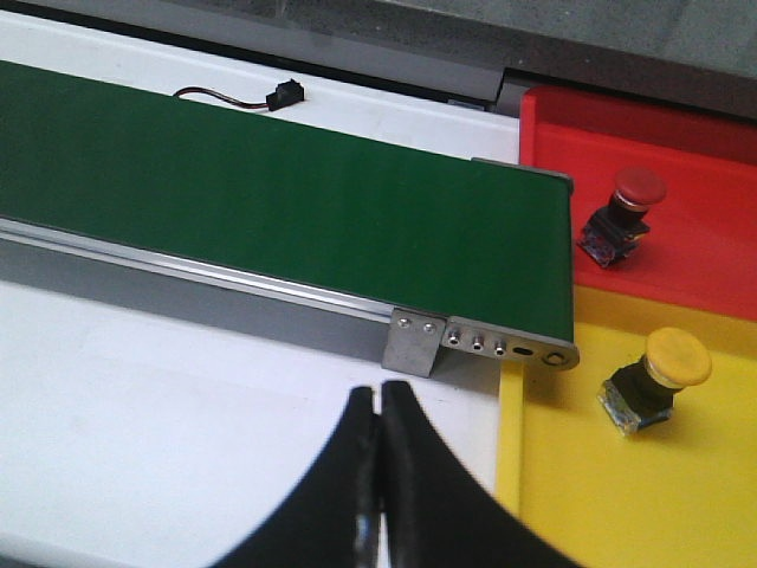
Scanning this image right to left, as in Arabic, would you reach the yellow button at pixel (679, 360) after or before the centre?
Options: before | after
before
Would turning the camera left reduce the error in centring the yellow button at pixel (679, 360)?
Options: no | yes
no
